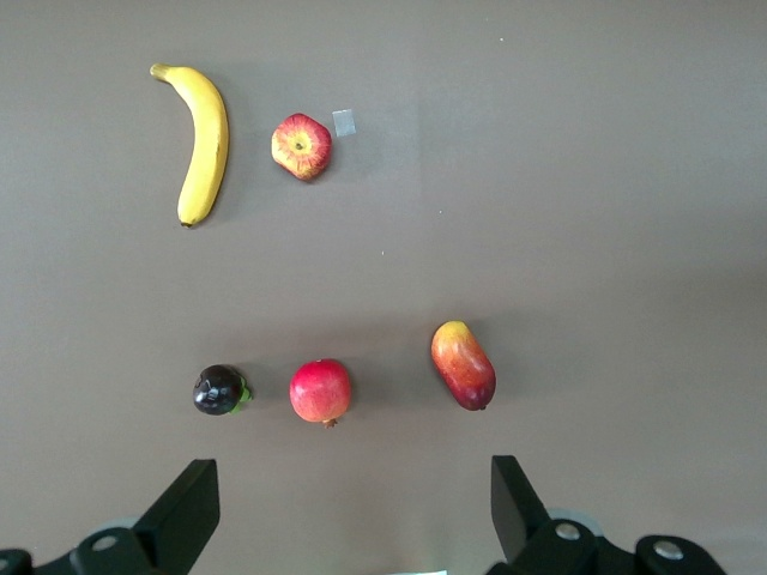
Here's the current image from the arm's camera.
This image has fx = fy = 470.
If you walked around to the far side and faced the camera, would the oval fruit located at 320,386 be on your right or left relative to the banana? Format: JSON
Answer: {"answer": "left"}
Mirror the photo across its vertical centre line. From the banana, which way is the oval fruit located at 320,386 now, left or right? Format: JSON
Answer: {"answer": "left"}
Working up from the photo's lower edge, would the oval fruit located at 320,386 be met sooner than the apple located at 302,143? Format: JSON
Answer: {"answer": "yes"}
